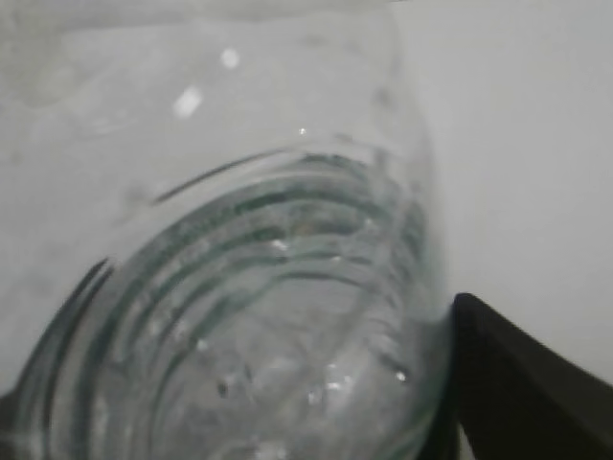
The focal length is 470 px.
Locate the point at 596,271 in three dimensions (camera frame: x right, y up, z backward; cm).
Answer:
(9.3, -1.9, -15.3)

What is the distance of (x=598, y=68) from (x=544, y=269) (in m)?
0.14

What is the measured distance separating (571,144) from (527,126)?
2.3 cm

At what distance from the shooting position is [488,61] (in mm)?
273

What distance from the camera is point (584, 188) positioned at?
18.1 cm

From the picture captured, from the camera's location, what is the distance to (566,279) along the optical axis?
0.15 meters

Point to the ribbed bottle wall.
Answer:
(249, 287)

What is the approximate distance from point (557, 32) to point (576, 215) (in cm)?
15.6

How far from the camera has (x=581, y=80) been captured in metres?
0.23

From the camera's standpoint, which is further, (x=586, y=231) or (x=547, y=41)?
(x=547, y=41)

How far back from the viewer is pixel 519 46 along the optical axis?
277 millimetres

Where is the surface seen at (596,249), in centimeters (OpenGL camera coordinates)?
(9.7, -1.2, -16.0)

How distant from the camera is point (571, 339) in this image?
13.9cm

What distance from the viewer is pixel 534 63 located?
0.845ft

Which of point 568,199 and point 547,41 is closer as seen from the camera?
point 568,199

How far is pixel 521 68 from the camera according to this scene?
0.846ft

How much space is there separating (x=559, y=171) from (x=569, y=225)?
0.03m
